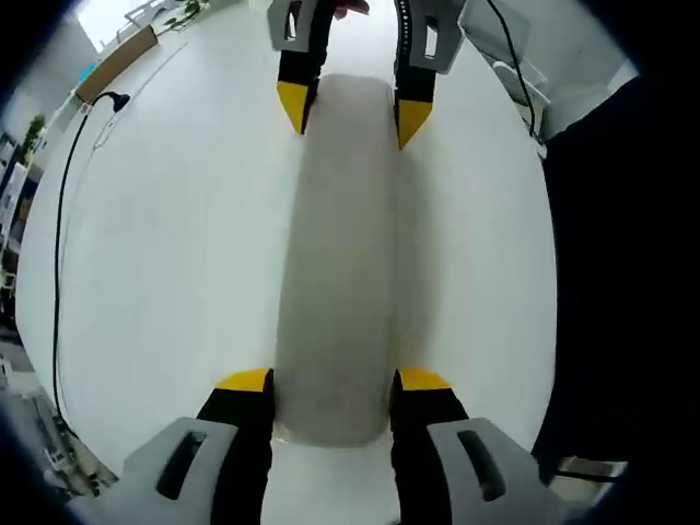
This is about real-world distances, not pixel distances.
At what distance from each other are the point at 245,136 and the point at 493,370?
252 millimetres

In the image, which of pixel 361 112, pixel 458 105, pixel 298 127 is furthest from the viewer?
pixel 458 105

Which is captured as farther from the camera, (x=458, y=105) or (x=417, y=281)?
(x=458, y=105)

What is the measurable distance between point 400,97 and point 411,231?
0.083 meters

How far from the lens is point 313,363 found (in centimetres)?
8.8

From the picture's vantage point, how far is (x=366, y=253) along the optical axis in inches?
3.91

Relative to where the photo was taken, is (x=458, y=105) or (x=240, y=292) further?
(x=458, y=105)

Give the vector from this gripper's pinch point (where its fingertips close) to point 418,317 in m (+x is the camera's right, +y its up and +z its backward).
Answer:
(0.047, 0.019, -0.003)

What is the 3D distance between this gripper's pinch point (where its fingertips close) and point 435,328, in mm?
59

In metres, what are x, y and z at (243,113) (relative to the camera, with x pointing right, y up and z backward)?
(-0.087, 0.133, -0.158)

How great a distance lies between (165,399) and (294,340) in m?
0.129

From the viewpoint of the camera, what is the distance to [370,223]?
0.103 meters

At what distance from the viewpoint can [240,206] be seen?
0.138 meters

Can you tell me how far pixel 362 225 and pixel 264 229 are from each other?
6.6cm

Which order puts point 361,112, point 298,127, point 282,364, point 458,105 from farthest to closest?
1. point 458,105
2. point 298,127
3. point 361,112
4. point 282,364

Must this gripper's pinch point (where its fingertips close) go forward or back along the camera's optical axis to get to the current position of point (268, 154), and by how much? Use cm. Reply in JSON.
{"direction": "forward", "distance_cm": 2.3}

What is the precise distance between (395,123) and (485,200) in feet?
0.288

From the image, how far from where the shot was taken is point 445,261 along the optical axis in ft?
0.442

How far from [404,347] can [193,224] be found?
0.159 metres

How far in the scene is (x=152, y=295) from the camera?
12.4cm

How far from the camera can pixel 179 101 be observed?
0.548 feet

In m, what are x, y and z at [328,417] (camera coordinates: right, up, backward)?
(-0.006, -0.064, -0.082)

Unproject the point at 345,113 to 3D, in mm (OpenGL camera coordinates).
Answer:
(2, 91, -118)

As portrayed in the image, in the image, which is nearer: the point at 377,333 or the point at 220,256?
the point at 377,333

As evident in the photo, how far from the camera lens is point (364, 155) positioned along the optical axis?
0.363 ft

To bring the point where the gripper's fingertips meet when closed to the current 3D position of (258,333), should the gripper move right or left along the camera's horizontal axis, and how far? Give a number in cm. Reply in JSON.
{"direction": "left", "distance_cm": 4.6}

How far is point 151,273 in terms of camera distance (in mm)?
127
